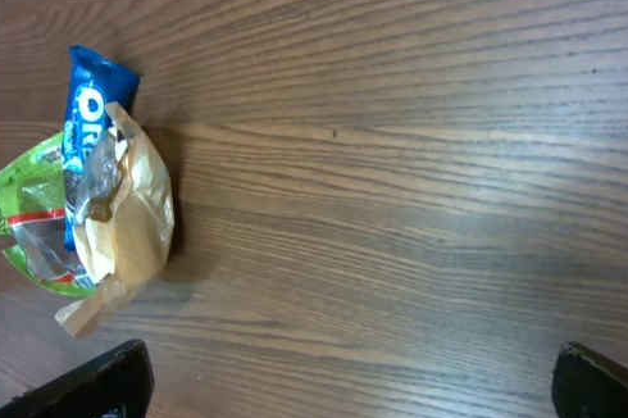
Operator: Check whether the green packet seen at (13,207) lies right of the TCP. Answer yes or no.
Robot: no
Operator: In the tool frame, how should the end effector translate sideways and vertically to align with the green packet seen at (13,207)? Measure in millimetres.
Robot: left: 329 millimetres / down: 92 millimetres
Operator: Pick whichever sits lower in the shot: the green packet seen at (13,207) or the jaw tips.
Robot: the jaw tips
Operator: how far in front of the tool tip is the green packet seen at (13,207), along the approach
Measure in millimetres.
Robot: approximately 291 millimetres
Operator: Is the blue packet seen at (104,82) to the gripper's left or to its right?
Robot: left
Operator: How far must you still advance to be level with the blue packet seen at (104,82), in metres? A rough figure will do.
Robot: approximately 0.32 metres
